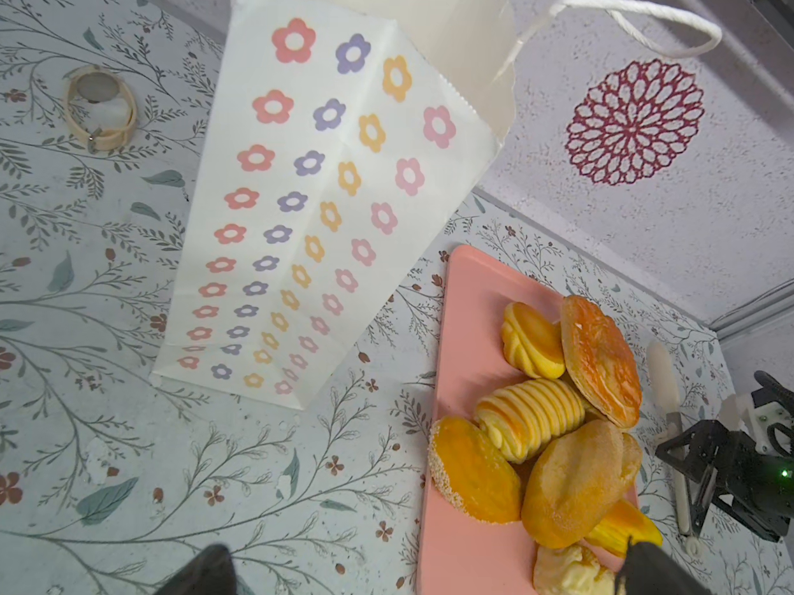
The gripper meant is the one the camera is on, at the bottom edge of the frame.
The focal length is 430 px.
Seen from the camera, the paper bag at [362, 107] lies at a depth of 17 centimeters.
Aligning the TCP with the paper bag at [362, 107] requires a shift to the left.
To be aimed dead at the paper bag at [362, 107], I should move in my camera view up.
